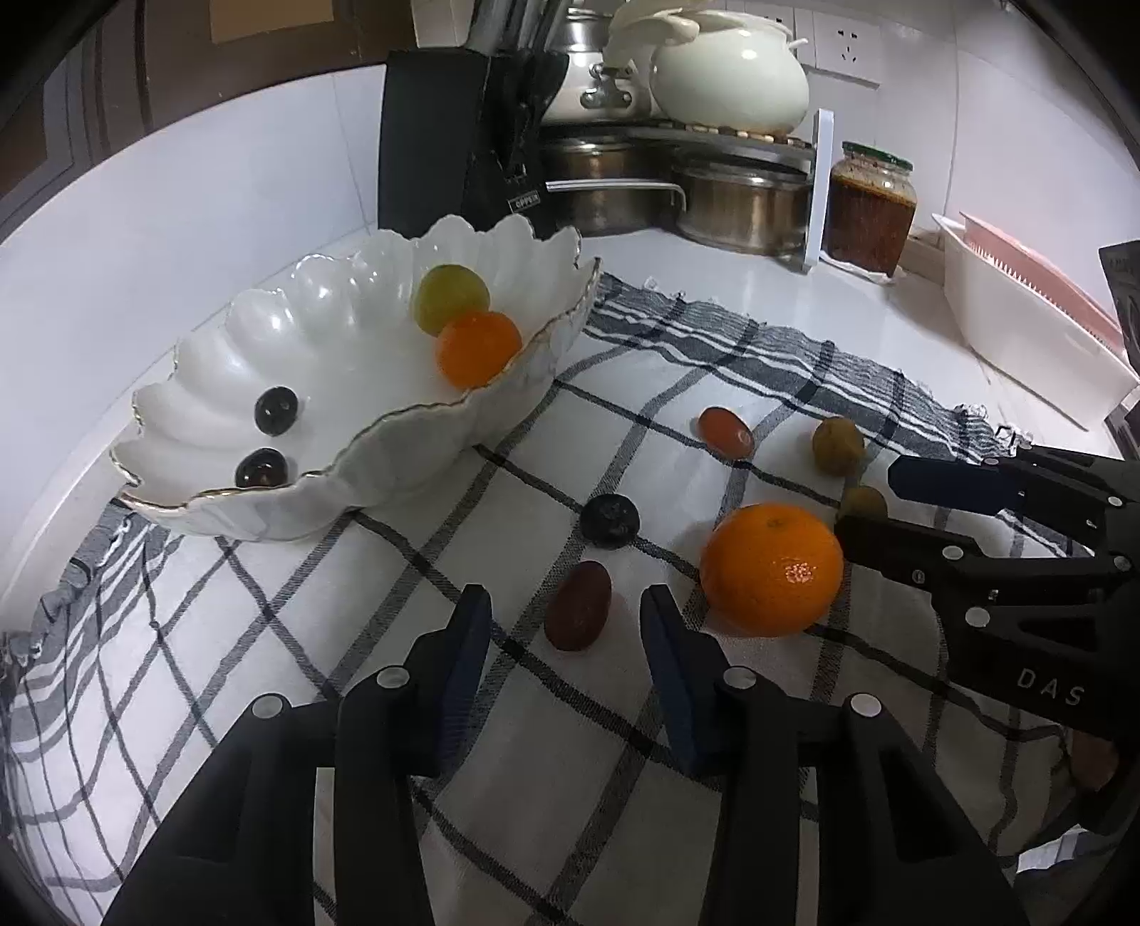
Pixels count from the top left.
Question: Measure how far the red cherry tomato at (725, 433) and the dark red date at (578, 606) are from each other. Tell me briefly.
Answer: Best guess: 0.10 metres.

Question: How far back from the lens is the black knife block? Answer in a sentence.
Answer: Its depth is about 0.24 metres.

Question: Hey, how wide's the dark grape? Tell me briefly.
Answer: Probably around 0.02 metres.

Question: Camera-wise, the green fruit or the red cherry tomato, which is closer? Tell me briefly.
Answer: The red cherry tomato, by the look of it.

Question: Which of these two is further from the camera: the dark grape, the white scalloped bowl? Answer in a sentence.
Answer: That's the white scalloped bowl.

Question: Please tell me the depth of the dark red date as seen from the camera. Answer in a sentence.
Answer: Its depth is about 0.14 metres.

